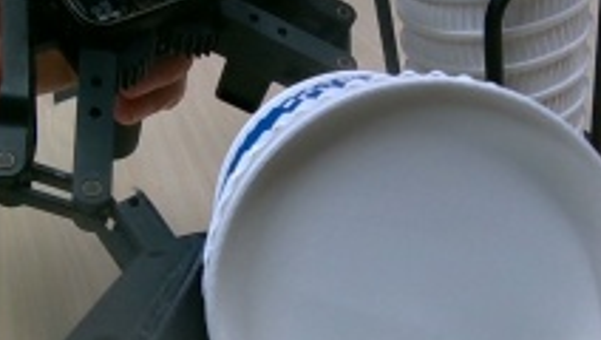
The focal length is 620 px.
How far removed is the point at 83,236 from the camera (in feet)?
1.22

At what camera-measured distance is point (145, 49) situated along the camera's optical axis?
0.20 m

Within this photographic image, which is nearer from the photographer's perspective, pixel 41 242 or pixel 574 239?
pixel 574 239

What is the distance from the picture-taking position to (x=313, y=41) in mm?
213

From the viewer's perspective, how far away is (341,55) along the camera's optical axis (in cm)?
21.6

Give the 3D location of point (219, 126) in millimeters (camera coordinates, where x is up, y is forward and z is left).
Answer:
(29, 435, 54)

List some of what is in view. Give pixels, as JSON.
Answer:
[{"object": "black wire holder", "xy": [599, 38]}]

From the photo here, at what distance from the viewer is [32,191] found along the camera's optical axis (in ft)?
0.56

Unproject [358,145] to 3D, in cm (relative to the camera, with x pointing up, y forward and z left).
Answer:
(0.3, 7.5, -0.7)

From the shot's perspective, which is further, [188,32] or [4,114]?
[188,32]

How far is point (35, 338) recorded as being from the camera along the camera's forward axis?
1.017 feet

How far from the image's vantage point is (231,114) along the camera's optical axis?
44.3 cm

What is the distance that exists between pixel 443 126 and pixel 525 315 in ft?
0.09

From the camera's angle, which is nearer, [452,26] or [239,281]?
[239,281]

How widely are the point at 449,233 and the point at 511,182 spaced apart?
0.01 m

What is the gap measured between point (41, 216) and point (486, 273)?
375 millimetres

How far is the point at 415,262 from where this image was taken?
0.08 meters

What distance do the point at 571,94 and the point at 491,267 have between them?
19.9cm
